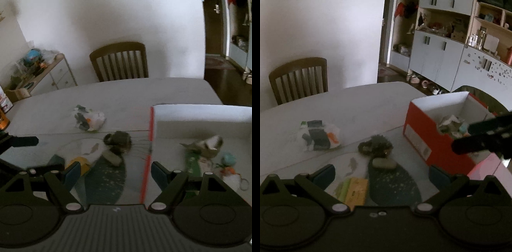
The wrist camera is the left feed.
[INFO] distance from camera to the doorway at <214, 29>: 76 in
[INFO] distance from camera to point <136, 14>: 34 in
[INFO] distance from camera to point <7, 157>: 17 in
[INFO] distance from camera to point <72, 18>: 35 in
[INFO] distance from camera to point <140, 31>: 39 in
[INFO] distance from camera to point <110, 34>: 40 in
